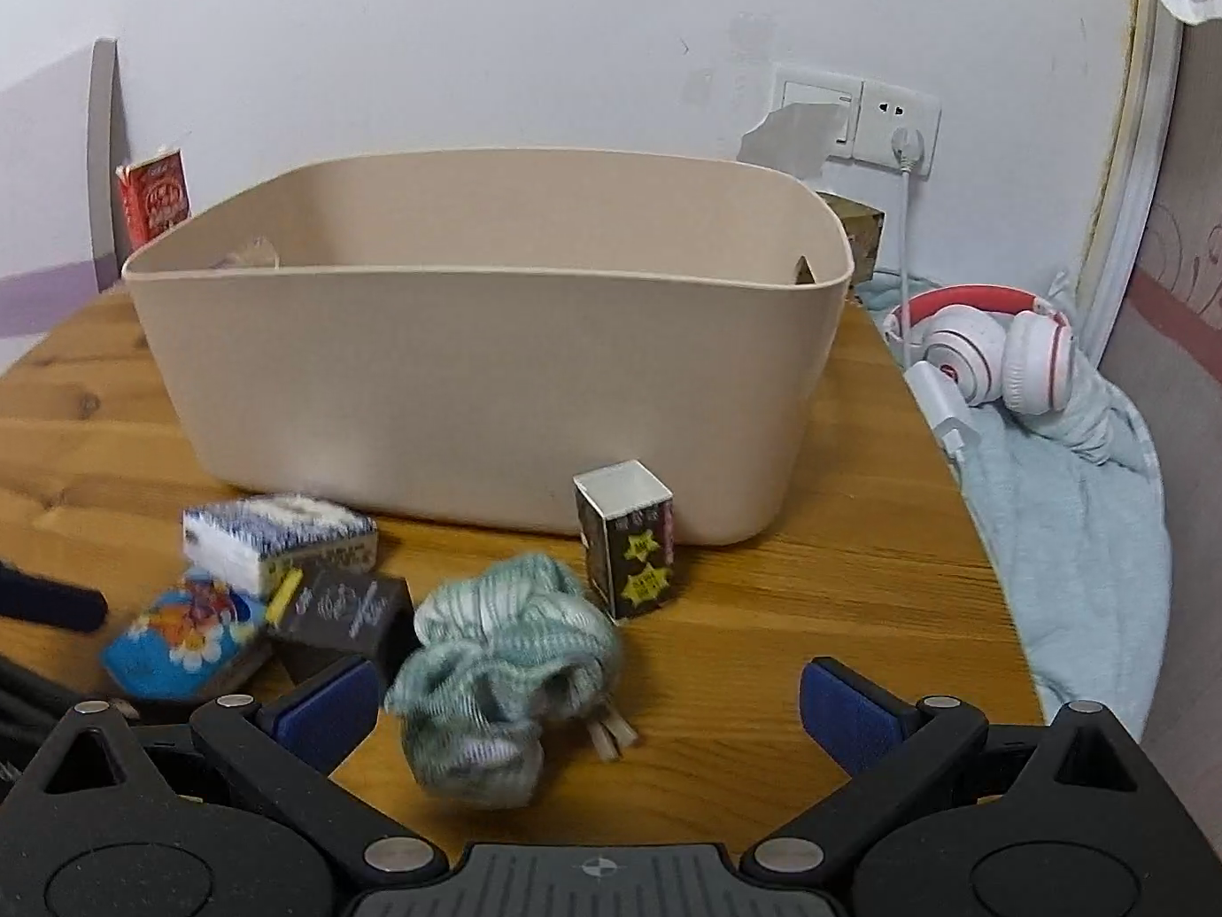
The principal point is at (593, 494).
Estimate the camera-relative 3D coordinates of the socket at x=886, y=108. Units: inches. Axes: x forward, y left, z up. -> (20.6, -11.4, 15.8)
